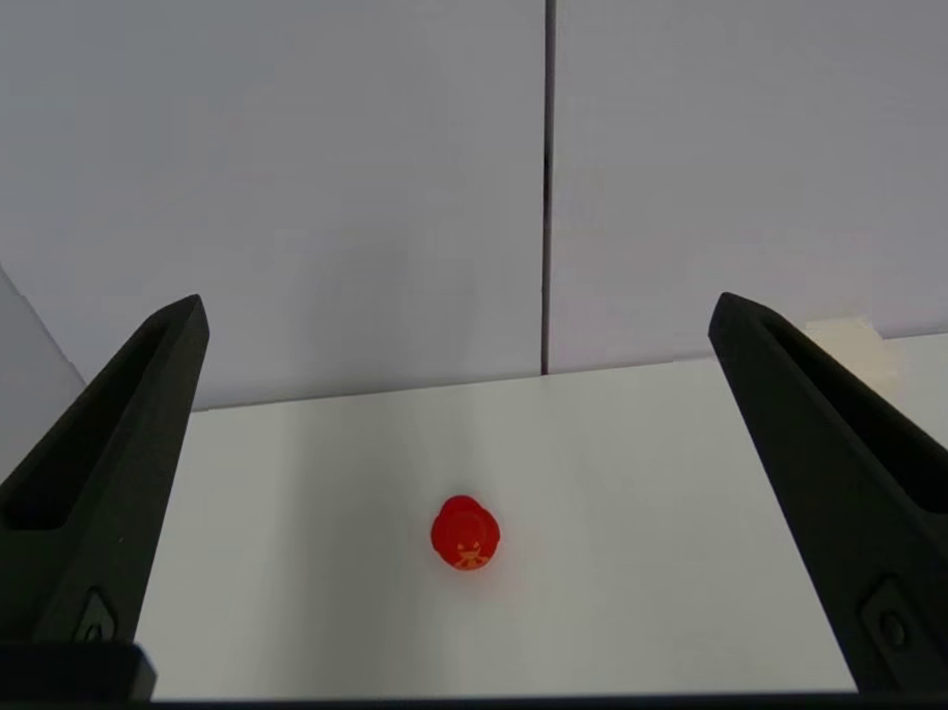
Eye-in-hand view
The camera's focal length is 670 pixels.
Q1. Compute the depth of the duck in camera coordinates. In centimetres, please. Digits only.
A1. 44.2

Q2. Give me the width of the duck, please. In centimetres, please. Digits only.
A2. 4.7

